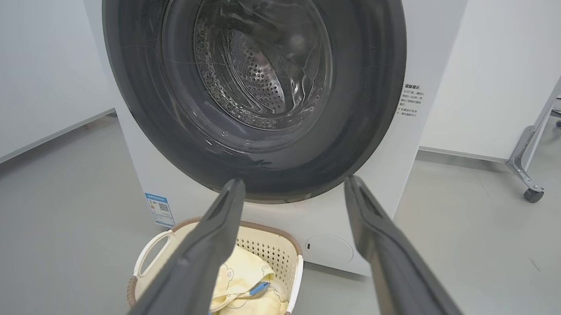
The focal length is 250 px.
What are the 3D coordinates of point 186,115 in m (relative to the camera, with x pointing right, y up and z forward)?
(-0.170, 0.076, 0.468)

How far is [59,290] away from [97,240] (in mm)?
138

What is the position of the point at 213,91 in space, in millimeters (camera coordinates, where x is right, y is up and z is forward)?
(-118, 116, 452)

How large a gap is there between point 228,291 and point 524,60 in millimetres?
1151

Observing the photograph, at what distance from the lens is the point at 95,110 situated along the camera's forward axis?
1155 millimetres

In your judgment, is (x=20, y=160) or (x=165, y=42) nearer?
(x=165, y=42)

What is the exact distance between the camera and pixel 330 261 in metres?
0.551

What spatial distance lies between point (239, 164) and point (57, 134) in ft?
3.735

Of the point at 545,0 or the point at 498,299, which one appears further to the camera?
the point at 545,0

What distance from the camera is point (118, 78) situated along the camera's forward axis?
1.352 feet

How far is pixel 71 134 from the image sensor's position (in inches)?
44.66

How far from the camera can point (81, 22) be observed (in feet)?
3.122

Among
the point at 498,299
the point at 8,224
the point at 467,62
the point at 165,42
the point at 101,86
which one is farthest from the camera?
the point at 101,86

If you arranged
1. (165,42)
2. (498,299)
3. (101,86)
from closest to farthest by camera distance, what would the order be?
(165,42)
(498,299)
(101,86)

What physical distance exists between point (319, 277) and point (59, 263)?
60.5 cm

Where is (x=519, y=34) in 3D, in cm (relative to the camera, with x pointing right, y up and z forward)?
(79.6, 41.2, 76.9)

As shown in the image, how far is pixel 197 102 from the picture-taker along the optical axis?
0.461 metres

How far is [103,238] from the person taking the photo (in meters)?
0.669

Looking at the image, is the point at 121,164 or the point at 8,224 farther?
the point at 121,164

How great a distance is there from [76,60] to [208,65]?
96.3 centimetres

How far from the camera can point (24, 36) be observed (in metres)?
0.940

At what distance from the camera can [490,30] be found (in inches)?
30.90

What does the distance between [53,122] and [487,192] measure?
1.796 meters
